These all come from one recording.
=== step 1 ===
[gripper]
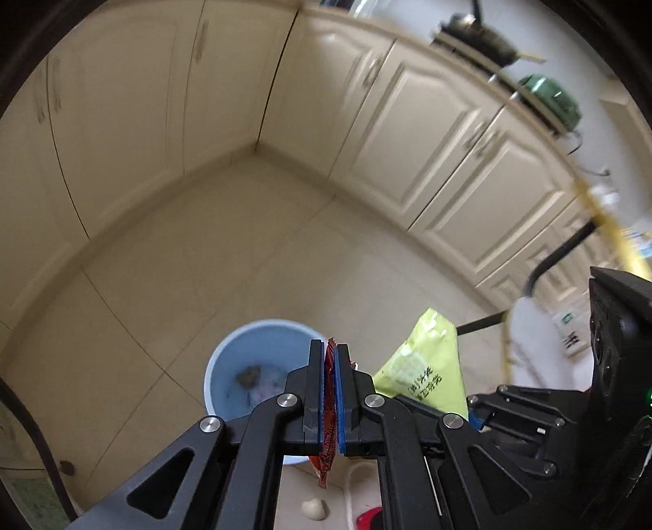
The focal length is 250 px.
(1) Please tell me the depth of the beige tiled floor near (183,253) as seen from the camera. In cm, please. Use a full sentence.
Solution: Relative to the camera, the beige tiled floor near (183,253) sits at a depth of 75.8 cm.
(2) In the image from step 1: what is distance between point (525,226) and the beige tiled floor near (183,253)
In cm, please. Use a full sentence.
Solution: Point (525,226) and the beige tiled floor near (183,253) are 128.0 cm apart.
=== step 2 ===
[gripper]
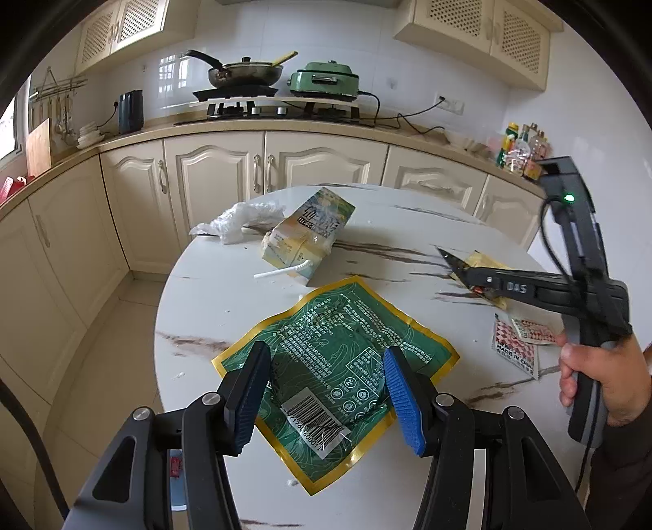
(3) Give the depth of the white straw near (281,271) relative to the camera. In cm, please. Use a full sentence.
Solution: The estimated depth of the white straw near (281,271) from the camera is 24.8 cm.
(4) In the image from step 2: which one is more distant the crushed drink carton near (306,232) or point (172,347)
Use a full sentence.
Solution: When the crushed drink carton near (306,232) and point (172,347) are compared by camera distance, the farther is the crushed drink carton near (306,232).
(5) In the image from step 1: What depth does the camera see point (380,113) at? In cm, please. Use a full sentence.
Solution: The z-distance from the camera to point (380,113) is 83.2 cm.
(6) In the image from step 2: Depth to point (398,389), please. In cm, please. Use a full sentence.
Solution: The distance from the camera to point (398,389) is 9.3 cm.
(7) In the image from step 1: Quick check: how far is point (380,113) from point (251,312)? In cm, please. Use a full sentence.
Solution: The distance from point (380,113) to point (251,312) is 86.6 cm.
